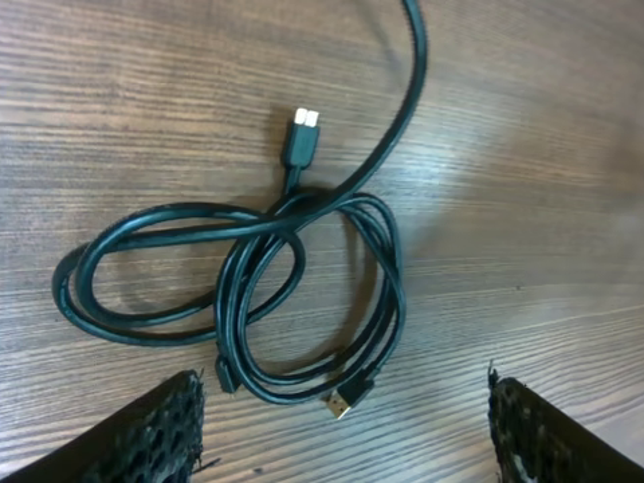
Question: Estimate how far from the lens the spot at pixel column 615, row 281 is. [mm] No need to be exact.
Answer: 390 millimeters

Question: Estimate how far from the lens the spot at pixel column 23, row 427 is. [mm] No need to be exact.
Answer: 191 millimeters

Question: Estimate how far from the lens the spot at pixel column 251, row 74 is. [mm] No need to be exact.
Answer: 195 millimeters

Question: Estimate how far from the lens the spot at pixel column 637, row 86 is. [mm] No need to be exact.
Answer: 329 millimeters

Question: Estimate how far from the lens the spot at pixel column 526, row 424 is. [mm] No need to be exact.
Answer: 76 millimeters

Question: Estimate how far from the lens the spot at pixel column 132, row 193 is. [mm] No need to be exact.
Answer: 186 millimeters

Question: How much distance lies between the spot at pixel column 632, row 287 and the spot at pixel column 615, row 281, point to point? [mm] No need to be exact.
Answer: 39 millimeters

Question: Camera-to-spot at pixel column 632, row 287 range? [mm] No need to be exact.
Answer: 409 millimeters

